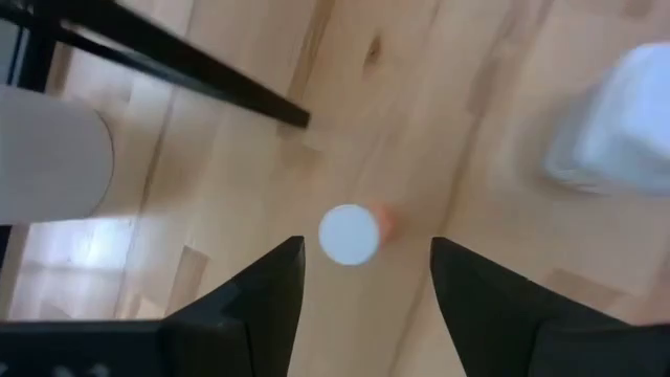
hmm, the white bottle at (608, 157)... left of my hand or right?
[1] right [2] left
1
Robot, how far are your fingertips from the white cap at (350, 226)?
[1] 11.8 inches [2] 2.9 inches [3] 5.8 inches [4] 1.4 inches
4
What's the forward offset of the white bottle at (608, 157) from the fingertips along the tool axis, in inches?
0.3 inches
